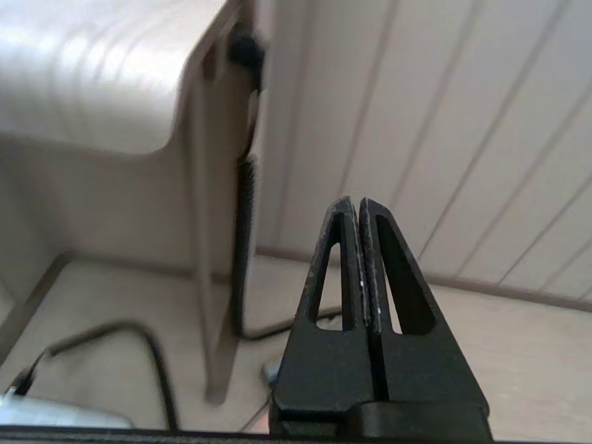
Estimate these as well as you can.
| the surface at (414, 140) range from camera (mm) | 742 |
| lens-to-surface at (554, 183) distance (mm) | 788 |
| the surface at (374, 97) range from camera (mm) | 688 |
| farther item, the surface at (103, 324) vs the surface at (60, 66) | surface at (103, 324) |
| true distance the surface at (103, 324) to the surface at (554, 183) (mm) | 1072 |
